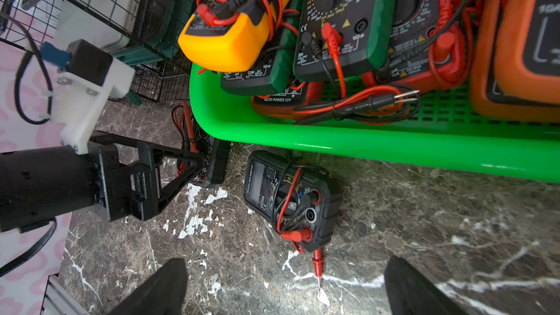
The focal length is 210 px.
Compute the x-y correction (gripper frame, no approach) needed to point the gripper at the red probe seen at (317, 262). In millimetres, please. 34 millimetres to the right; 111 millimetres down.
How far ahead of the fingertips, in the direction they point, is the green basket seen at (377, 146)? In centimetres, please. 5.4 centimetres.
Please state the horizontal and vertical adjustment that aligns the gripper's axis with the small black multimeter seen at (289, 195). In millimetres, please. 3 millimetres to the right; 37 millimetres down.
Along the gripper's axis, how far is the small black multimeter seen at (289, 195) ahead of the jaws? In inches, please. 3.8 inches.
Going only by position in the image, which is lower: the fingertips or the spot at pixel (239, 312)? The spot at pixel (239, 312).
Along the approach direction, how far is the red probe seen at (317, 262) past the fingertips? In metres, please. 0.088 metres.
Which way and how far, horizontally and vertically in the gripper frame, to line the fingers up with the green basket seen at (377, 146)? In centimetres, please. 5.6 centimetres to the right; 3.1 centimetres up.
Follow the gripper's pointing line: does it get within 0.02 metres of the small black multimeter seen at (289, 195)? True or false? False.
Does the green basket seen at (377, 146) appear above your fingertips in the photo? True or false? True.
